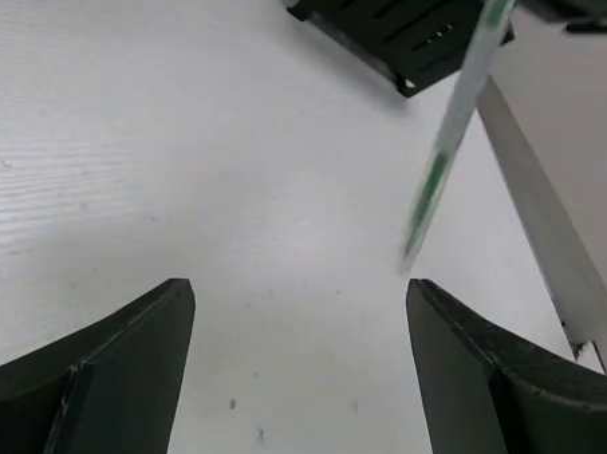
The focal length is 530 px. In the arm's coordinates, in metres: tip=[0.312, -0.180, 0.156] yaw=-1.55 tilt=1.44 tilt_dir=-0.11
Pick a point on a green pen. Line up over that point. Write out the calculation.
Green pen: pixel (492, 27)
Where the gripper would land: (80, 377)
Gap right in the picture ≈ 0.038 m
Gap up in the picture ≈ 0.093 m
Picture right, in the arm's axes = (cos(yaw), sin(yaw)) = (cos(-1.55), sin(-1.55)) = (0.021, -1.000)
Picture up, in the arm's axes = (-sin(yaw), cos(yaw)) = (1.000, 0.021)
Move = gap right × picture right + gap up × picture up = 0.038 × (0.021, -1.000) + 0.093 × (1.000, 0.021) = (0.094, -0.036) m
New position = tip + move = (0.312, -0.180) + (0.094, -0.036) = (0.406, -0.216) m
Distance to move = √(0.094² + (-0.036)²) = 0.101 m
Already lined up (within 0.02 m)? 0.101 ≥ 0.02, so no
